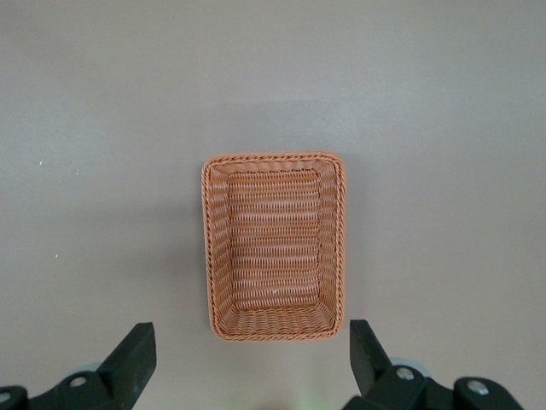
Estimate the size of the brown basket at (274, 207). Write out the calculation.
Real size ≈ 33.0 cm
Edge pixels: (273, 153), (276, 339)
Size in the image = √((276 - 273)² + (339 - 153)²) = 186 px
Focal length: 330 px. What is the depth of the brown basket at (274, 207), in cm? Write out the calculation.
Distance from the camera = focal length · real size / size in the image = 330 · 33.0 / 186 = 58.5 cm
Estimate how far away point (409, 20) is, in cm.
56.4
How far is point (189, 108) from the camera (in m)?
0.59
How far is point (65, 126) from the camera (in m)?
0.60
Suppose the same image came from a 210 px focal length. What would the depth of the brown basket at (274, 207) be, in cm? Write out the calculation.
Distance from the camera = focal length · real size / size in the image = 210 · 33.0 / 186 = 37.3 cm
